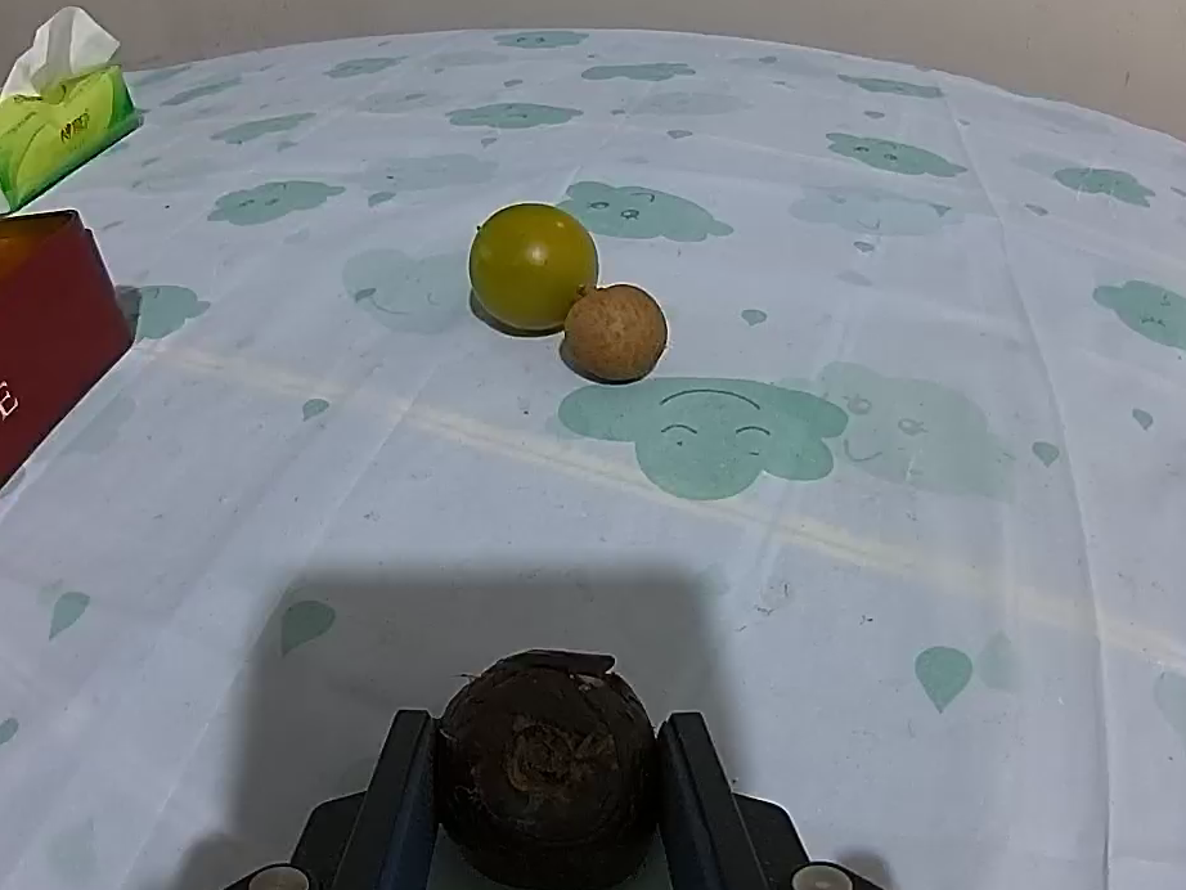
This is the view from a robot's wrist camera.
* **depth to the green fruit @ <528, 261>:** 20.0 centimeters.
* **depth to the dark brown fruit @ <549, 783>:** 10.6 centimeters.
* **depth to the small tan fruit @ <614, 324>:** 18.8 centimeters.
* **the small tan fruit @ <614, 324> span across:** 2.6 centimeters.
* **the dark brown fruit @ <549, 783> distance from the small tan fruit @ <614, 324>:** 12.0 centimeters.
